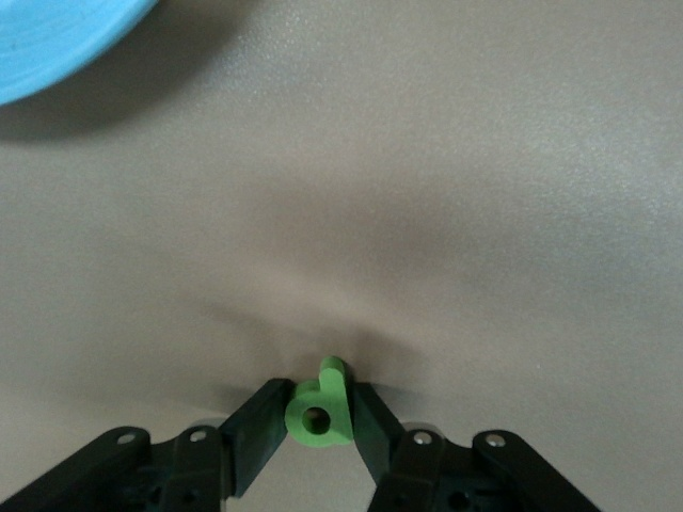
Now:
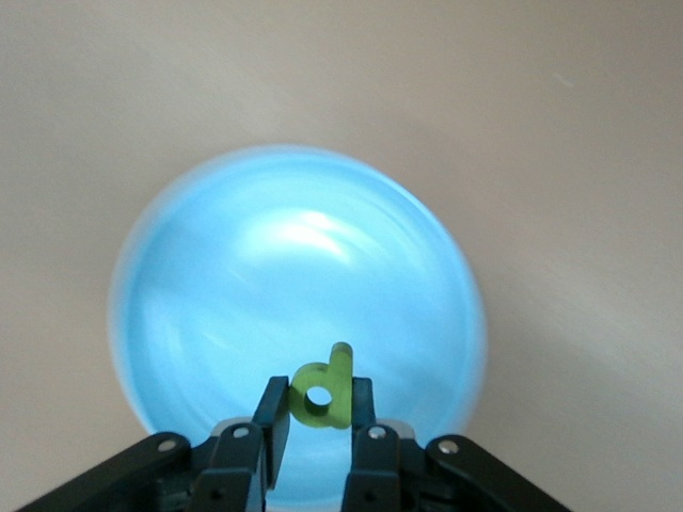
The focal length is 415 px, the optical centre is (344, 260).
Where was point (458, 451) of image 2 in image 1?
on the gripper
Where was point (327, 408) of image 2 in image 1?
moved
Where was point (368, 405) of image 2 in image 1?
on the gripper
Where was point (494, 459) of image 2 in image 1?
on the gripper
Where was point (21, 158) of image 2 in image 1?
out of view
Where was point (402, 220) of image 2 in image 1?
out of view
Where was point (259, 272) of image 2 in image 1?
out of view
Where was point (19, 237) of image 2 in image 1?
out of view
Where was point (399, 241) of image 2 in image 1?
out of view
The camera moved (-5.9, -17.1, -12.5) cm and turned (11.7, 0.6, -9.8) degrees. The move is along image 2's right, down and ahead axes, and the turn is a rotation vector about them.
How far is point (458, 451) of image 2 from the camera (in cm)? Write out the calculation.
In image 1: it moves with the camera, so can't triangulate
Depth by eye ~ 10.7 cm
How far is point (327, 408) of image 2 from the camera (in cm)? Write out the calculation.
In image 1: it moved, so can't triangulate
Depth by eye ~ 14.9 cm
